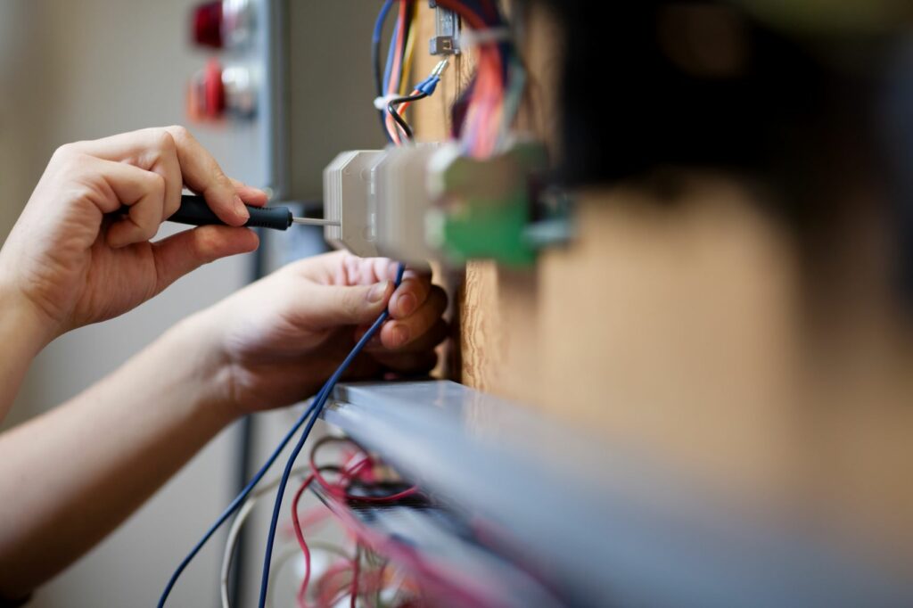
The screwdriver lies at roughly 0.797 m from the camera.
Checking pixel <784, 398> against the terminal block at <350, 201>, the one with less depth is pixel <784, 398>.
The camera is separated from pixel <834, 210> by 0.512 m.
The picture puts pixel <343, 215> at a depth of 0.795 m.
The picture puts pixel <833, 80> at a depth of 0.508 m.
